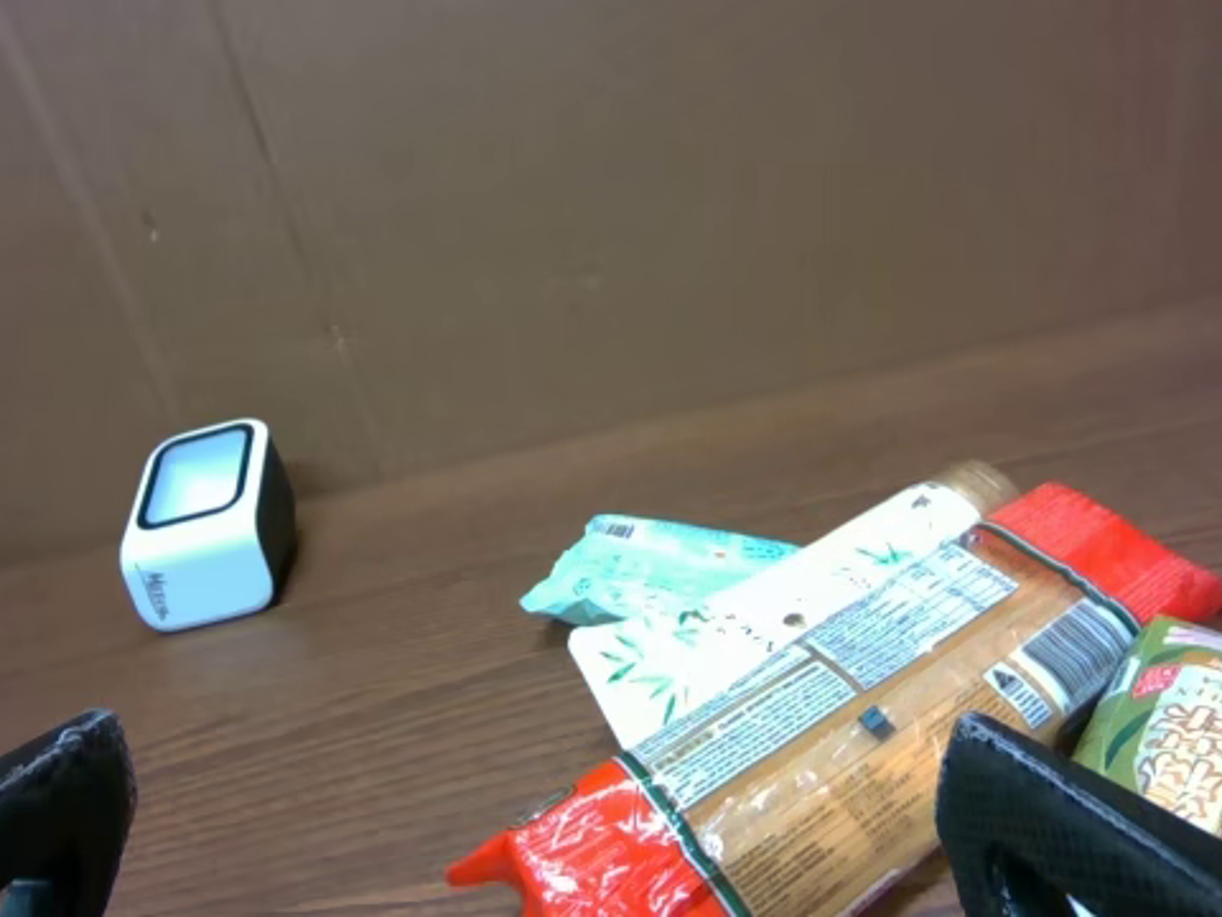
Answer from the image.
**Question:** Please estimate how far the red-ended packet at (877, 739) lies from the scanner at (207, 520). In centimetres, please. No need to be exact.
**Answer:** ~40cm

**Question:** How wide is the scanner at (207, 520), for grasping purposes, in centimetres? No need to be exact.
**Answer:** The scanner at (207, 520): about 11cm.

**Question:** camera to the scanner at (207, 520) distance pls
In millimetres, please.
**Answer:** Around 503mm.

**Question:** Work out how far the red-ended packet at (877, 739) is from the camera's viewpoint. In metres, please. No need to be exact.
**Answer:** Around 0.26m.

